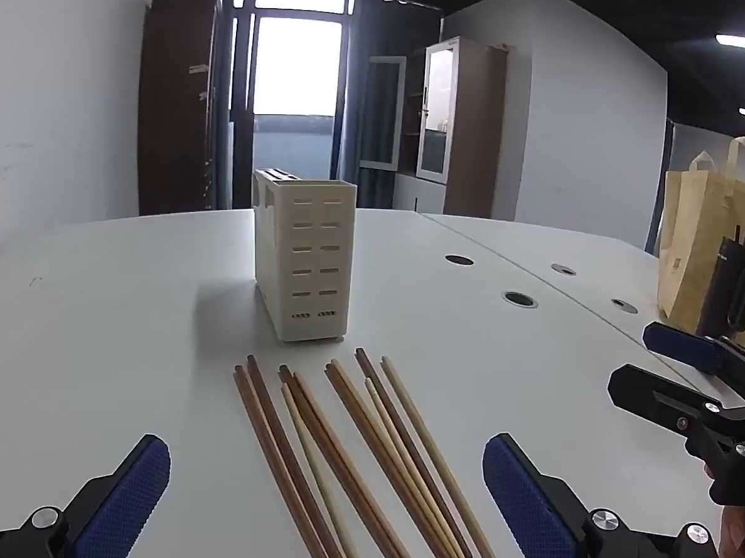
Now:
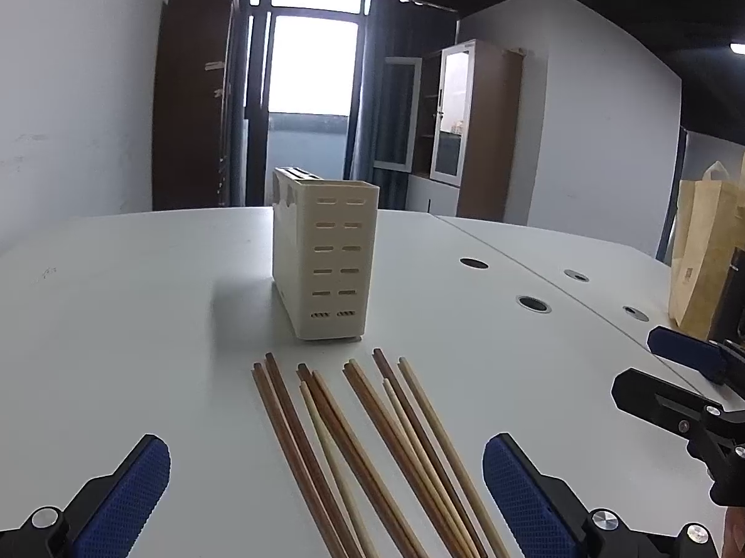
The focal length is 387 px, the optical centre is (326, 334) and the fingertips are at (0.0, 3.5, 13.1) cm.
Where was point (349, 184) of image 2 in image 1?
[327, 183]
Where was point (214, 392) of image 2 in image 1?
[196, 396]
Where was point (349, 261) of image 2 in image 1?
[329, 261]
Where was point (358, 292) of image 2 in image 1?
[339, 292]
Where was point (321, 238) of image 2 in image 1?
[298, 239]
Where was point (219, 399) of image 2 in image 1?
[202, 403]
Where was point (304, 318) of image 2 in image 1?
[285, 319]
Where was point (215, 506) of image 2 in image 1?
[200, 509]
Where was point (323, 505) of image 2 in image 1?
[304, 508]
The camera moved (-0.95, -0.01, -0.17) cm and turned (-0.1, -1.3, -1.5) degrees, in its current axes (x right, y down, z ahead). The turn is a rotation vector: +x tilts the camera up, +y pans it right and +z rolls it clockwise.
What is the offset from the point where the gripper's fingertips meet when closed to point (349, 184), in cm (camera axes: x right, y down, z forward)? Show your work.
Match in image 1: (327, 183)
Lens distortion: too large to triangulate
Depth ≈ 32.4 cm
Right of the camera ≈ 2.1 cm
Down from the camera ≈ -13.3 cm
From the fingertips = (right, down, depth) - fingertips = (2.1, -13.3, 32.4) - (0.0, 3.5, 13.1) = (2.1, -16.8, 19.3) cm
Between the fingers? no
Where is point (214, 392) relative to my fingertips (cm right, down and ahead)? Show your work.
Match in image 1: (196, 396)
Lens distortion: too large to triangulate
Depth ≈ 30.9 cm
Right of the camera ≈ -9.3 cm
Down from the camera ≈ 4.9 cm
From the fingertips = (right, down, depth) - fingertips = (-9.3, 4.9, 30.9) - (0.0, 3.5, 13.1) = (-9.3, 1.4, 17.8) cm
Between the fingers? no
